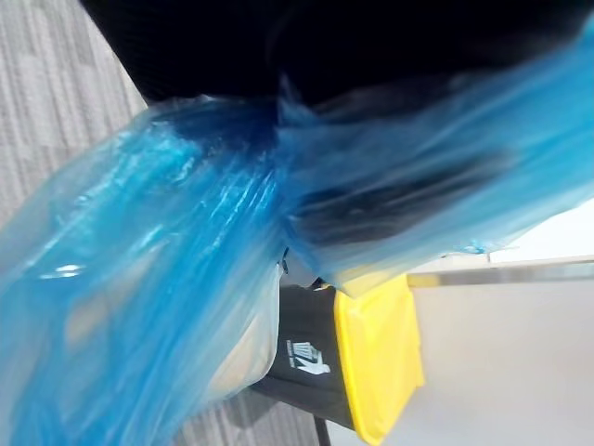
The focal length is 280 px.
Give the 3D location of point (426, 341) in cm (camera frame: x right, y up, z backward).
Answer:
(34.3, -30.9, -79.0)

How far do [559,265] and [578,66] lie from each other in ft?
2.51

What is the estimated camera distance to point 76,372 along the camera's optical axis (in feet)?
0.27

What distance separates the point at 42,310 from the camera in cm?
8.4

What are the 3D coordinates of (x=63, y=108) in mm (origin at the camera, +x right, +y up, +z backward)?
(-466, 238, -537)

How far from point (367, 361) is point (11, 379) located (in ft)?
1.72

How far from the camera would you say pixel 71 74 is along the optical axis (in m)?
0.55

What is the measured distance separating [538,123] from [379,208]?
30mm

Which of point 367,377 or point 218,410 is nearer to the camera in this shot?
point 367,377

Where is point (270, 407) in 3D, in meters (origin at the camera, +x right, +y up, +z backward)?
(-0.104, -0.529, -0.845)

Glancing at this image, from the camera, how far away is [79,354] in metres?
0.08

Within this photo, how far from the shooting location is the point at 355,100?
0.167 ft

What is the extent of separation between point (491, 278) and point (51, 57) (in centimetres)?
104.9

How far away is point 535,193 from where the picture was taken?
5.4cm

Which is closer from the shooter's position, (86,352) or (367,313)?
(86,352)

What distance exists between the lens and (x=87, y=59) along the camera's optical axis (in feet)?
1.90

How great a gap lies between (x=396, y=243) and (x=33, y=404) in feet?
0.39

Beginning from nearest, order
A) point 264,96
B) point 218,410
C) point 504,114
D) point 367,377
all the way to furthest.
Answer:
1. point 504,114
2. point 264,96
3. point 367,377
4. point 218,410

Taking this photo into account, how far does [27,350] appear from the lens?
0.276 feet

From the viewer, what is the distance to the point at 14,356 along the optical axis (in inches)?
3.33

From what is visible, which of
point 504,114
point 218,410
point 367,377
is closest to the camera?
point 504,114
